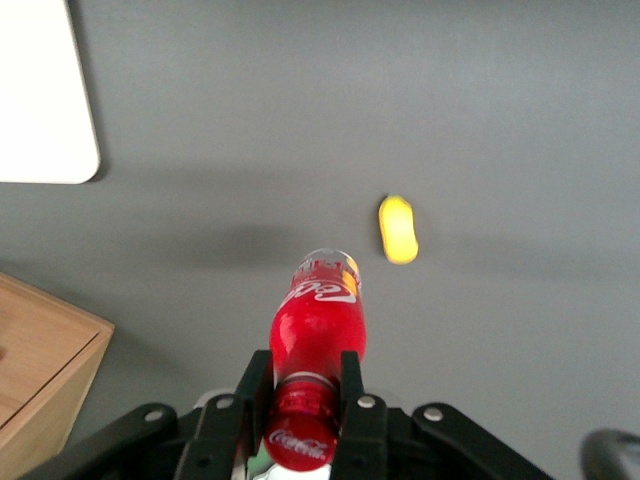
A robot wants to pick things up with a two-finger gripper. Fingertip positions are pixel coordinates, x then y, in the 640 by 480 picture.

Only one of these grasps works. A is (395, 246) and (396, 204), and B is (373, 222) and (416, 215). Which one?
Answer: B

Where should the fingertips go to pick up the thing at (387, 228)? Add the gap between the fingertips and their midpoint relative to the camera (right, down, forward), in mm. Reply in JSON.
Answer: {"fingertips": [[373, 232], [420, 224]], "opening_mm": 60, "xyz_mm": [92, -16, 494]}

